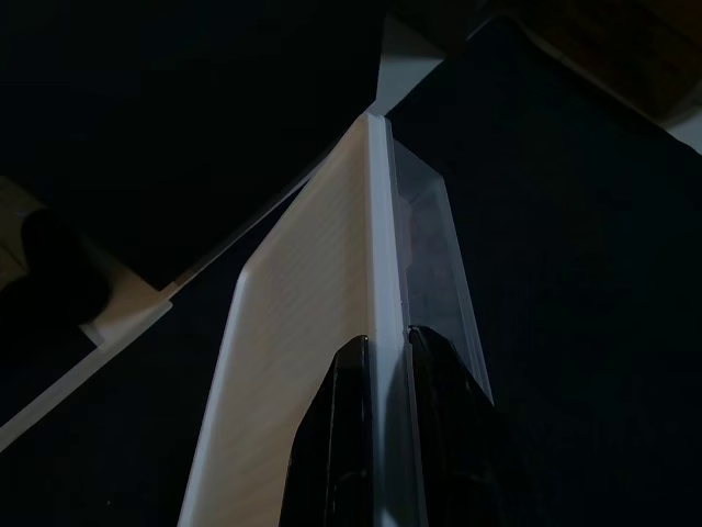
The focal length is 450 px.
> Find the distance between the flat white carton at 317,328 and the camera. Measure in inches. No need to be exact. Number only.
7
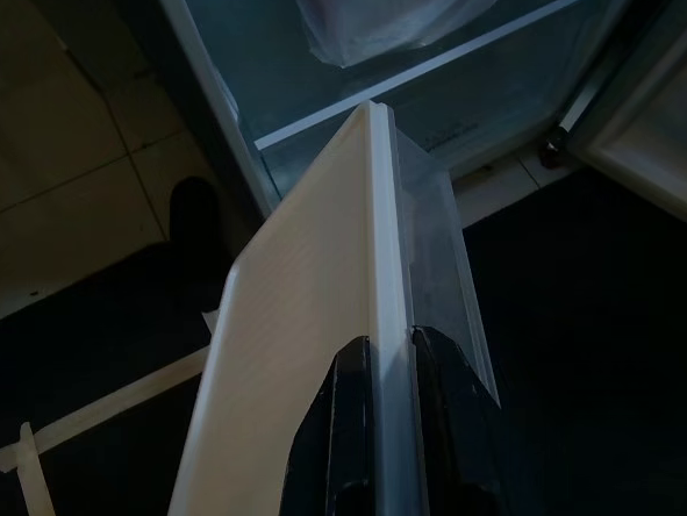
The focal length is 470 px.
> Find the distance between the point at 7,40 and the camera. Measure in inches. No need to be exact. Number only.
36
